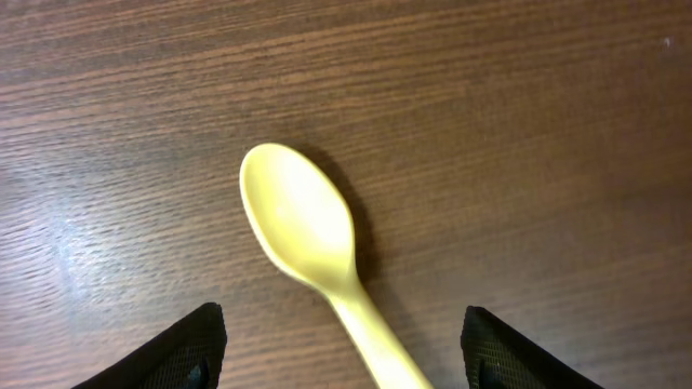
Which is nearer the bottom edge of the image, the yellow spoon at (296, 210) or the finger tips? the finger tips
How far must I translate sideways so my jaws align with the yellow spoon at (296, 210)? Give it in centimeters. 1.7 to the left
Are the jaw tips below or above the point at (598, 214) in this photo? below
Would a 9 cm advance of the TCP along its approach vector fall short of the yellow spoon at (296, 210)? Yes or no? no
